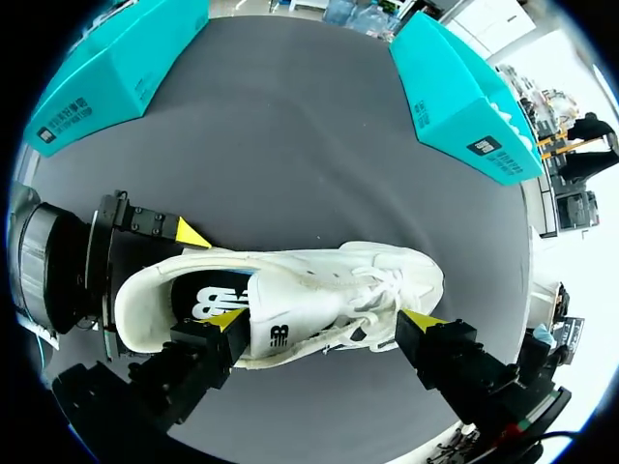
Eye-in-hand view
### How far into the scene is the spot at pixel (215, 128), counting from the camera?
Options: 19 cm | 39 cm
19 cm

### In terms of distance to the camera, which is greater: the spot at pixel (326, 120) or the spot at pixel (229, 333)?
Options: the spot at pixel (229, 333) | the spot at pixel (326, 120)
the spot at pixel (326, 120)

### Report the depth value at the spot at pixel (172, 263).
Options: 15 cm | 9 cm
9 cm

